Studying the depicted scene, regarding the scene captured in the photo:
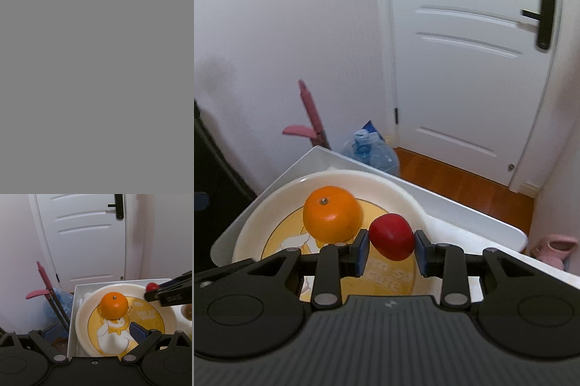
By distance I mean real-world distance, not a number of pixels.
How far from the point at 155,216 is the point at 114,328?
932 millimetres

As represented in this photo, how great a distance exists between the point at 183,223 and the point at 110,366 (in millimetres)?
742

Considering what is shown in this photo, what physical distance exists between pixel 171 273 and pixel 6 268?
3.480 ft

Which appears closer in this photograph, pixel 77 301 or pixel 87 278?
pixel 77 301

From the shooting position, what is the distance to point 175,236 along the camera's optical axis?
561 mm

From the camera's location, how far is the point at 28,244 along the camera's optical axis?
0.808 metres

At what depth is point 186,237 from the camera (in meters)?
0.454

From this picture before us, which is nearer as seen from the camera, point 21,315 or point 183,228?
point 183,228

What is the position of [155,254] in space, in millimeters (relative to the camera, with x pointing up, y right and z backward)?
(307, 504, -886)

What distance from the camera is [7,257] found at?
55.9 cm

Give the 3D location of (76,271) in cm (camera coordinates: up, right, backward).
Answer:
(20.3, -21.9, -128.0)

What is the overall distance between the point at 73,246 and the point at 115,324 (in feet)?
3.342

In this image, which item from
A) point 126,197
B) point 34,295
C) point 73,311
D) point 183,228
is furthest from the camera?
point 126,197

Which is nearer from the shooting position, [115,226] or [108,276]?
[115,226]

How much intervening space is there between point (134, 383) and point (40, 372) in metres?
0.045

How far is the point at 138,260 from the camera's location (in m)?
1.210

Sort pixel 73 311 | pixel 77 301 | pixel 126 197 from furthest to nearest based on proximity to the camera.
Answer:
pixel 126 197 → pixel 77 301 → pixel 73 311

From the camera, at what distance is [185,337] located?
72mm

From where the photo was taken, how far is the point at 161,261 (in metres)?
0.801

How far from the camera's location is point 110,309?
0.731 ft

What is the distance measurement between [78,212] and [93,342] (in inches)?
40.87

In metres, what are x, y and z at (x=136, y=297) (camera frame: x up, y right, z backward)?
(-0.019, 0.101, -0.281)

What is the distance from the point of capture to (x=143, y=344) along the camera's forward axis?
7.1 centimetres
